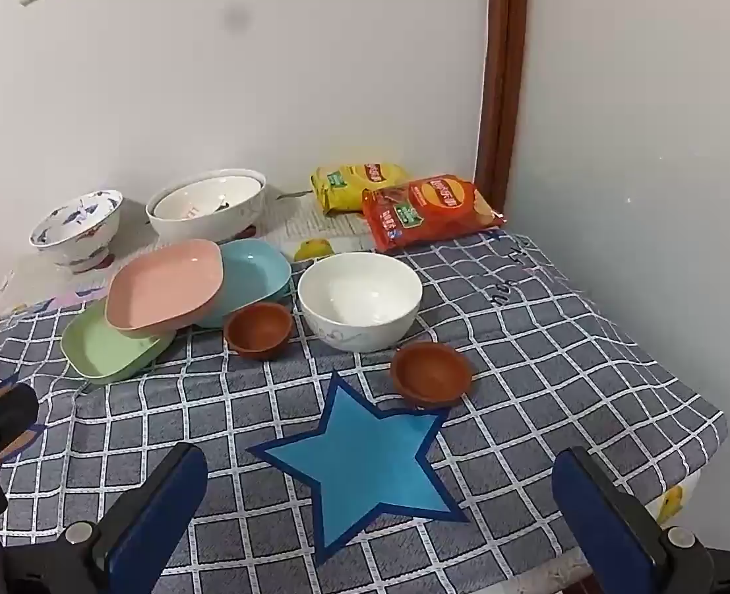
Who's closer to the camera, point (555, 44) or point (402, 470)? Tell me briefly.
Point (555, 44) and point (402, 470) differ in depth, and the closer of them is point (402, 470).
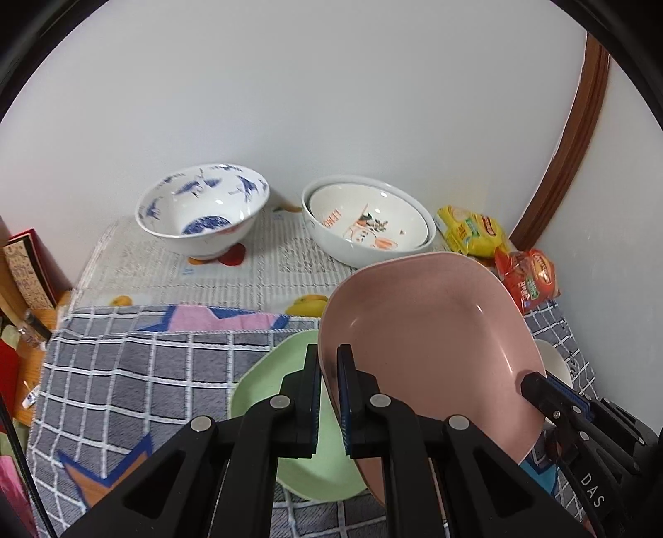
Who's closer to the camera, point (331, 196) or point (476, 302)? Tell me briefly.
Point (331, 196) and point (476, 302) differ in depth, and the closer of them is point (476, 302).
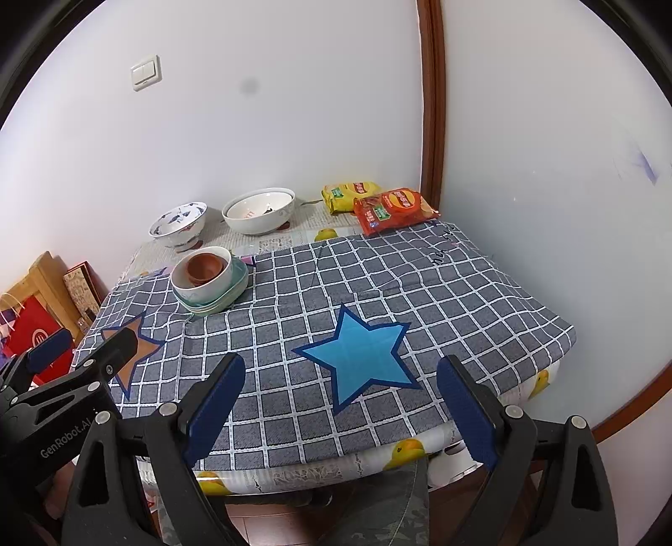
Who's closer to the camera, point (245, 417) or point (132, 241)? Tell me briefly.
Point (245, 417) and point (132, 241) differ in depth, and the closer of them is point (245, 417).
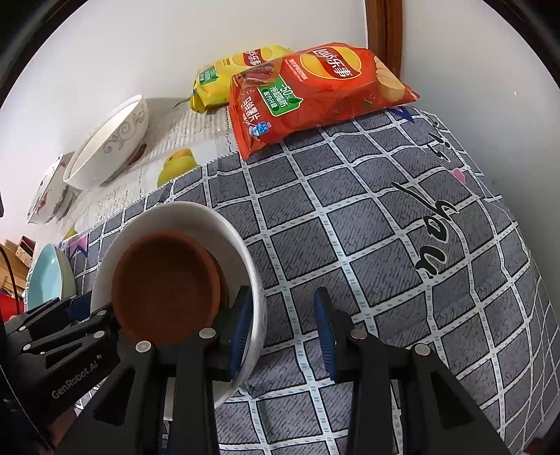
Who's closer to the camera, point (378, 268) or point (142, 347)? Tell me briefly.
Point (378, 268) and point (142, 347) differ in depth, and the closer of them is point (142, 347).
